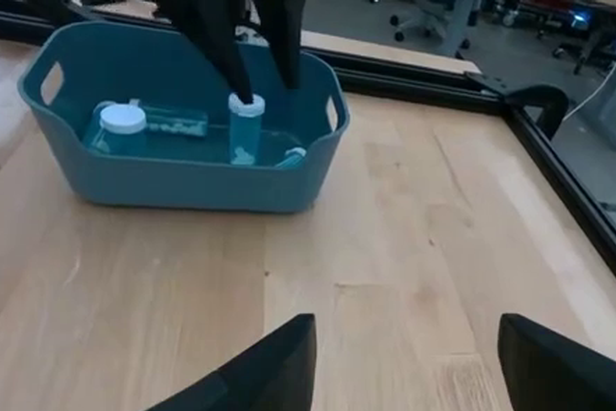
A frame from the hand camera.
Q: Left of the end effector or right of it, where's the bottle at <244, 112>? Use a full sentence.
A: Measured against the claw, the bottle at <244, 112> lies left.
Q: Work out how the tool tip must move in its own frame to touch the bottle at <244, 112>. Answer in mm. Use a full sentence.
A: The hand-frame displacement from the fingertips to the bottle at <244, 112> is 100mm to the left, 36mm up and 256mm forward.
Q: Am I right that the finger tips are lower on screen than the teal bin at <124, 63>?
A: Yes.
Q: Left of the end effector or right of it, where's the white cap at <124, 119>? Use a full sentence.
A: Measured against the claw, the white cap at <124, 119> lies left.
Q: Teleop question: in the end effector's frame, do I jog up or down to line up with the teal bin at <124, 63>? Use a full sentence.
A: In the end effector's frame, pointing straight at the teal bin at <124, 63> requires the gripper to move up.
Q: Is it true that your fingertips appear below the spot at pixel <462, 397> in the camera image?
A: No.
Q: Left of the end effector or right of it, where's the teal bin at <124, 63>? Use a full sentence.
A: Measured against the claw, the teal bin at <124, 63> lies left.
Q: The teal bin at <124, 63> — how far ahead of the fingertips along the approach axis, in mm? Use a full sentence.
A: Depth-wise, along the approach, the teal bin at <124, 63> lies in front of the fingers by 294mm.
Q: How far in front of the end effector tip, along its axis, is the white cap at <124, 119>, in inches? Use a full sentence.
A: Along the gripper's pointing direction, the white cap at <124, 119> lies ahead of the fingertips by 8.1in.
